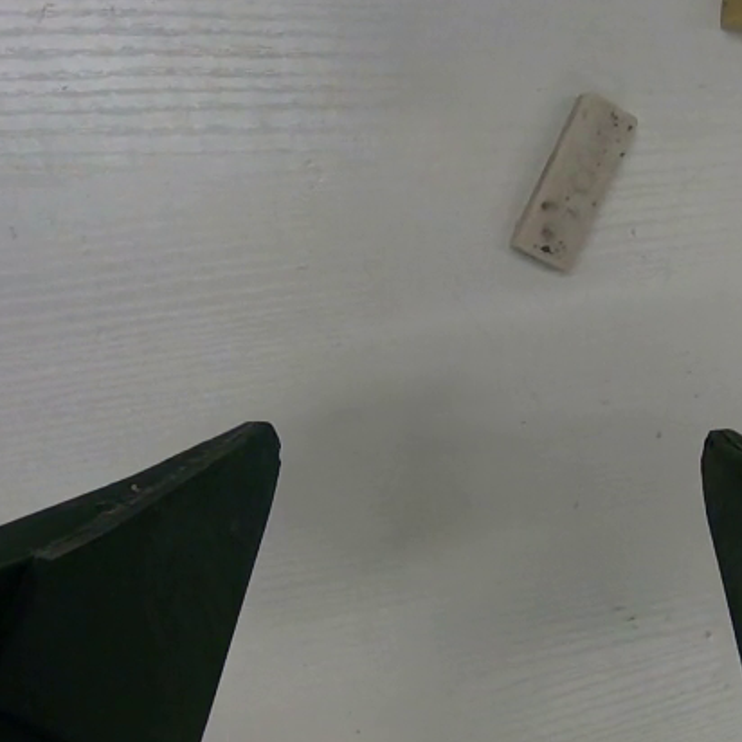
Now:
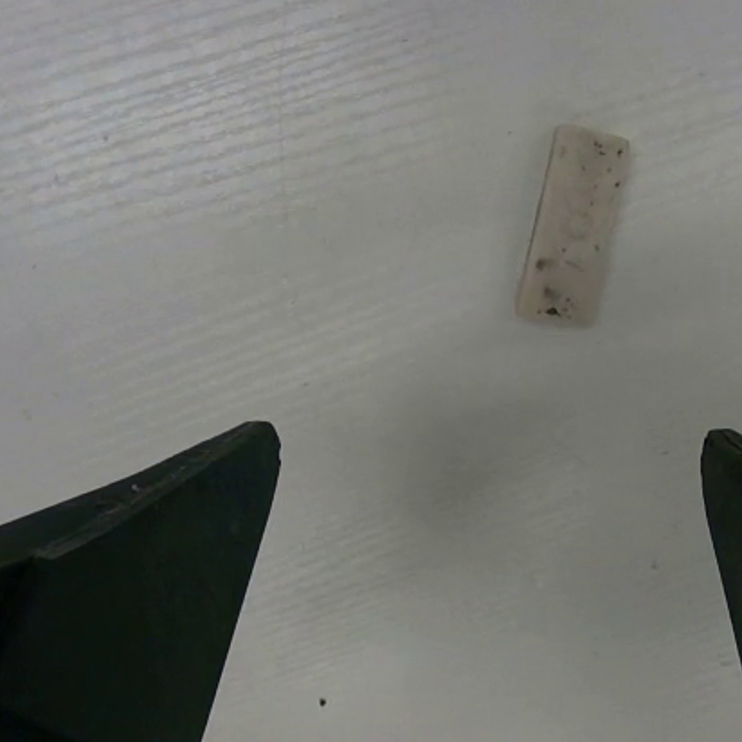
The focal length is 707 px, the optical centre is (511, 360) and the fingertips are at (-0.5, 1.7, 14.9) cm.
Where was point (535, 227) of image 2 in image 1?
[545, 174]
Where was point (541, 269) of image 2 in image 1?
[544, 209]
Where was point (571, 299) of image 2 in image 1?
[564, 243]
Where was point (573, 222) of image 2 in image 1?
[580, 176]
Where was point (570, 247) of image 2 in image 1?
[572, 197]
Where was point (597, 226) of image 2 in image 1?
[598, 185]
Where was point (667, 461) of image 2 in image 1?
[607, 411]
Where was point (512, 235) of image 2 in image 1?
[523, 176]
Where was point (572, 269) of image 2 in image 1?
[570, 216]
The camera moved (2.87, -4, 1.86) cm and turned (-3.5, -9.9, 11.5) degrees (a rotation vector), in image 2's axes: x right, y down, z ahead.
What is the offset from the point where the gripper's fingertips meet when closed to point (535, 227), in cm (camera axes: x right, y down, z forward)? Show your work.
In image 1: (545, 174)
Lens distortion: small
Corrected for the turn = (545, 174) rotated by (3.5, 9.9, -11.5) degrees = (627, 107)
Disparity in y = 107 - 227 = -120 px
Pixels from centre = 107 - 360 = -253 px
Depth = (focal length × move down - pixels from centre × move ahead) / disparity = (707 × (-4) - (-253) × 1.86) / (-120) = (-2828 - (-470.58)) / (-120) = -2357.42 / (-120) = 19.6 cm
Right of the camera = (x - centre x) × depth / focal length = (535 - 511) × 19.6 / 707 = 0.7 cm
Down from the camera = (y - centre y) × depth / focal length = (227 - 360) × 19.6 / 707 = -3.7 cm
Offset = (right, down, depth) - fingertips = (0.7, -3.7, 19.6) - (-0.5, 1.7, 14.9) = (1.2, -5.4, 4.7) cm
Would the fingertips close on that exact spot? no
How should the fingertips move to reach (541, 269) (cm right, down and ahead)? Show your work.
In image 1: (544, 209)
Lens distortion: small
Corrected for the turn = (544, 209) rotated by (3.5, 9.9, -11.5) degrees = (633, 144)
Disparity in y = 144 - 269 = -125 px
Pixels from centre = 144 - 360 = -216 px
Depth = (focal length × move down - pixels from centre × move ahead) / disparity = (707 × (-4) - (-216) × 1.86) / (-125) = (-2828 - (-401.76)) / (-125) = -2426.24 / (-125) = 19.4 cm
Right of the camera = (x - centre x) × depth / focal length = (541 - 511) × 19.4 / 707 = 0.8 cm
Down from the camera = (y - centre y) × depth / focal length = (269 - 360) × 19.4 / 707 = -2.5 cm
Offset = (right, down, depth) - fingertips = (0.8, -2.5, 19.4) - (-0.5, 1.7, 14.9) = (1.3, -4.2, 4.5) cm
Would the fingertips close on that exact spot? no
